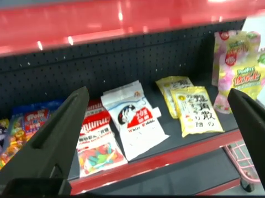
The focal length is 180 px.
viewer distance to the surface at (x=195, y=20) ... 0.21 m
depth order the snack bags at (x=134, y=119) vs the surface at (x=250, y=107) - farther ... the snack bags at (x=134, y=119)
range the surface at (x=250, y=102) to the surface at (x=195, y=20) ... 0.14 m
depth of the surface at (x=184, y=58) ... 0.66 m
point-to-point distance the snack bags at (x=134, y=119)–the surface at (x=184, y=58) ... 0.31 m
